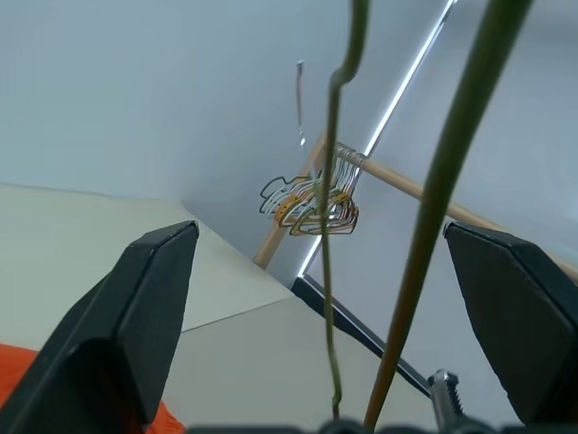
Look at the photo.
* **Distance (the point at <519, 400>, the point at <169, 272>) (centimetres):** 7.6
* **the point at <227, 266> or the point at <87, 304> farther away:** point at <227, 266>
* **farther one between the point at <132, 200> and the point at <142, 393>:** point at <132, 200>
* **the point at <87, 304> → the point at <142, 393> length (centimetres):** 1.9
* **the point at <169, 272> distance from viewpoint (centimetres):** 8.2
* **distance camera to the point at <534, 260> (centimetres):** 7.4
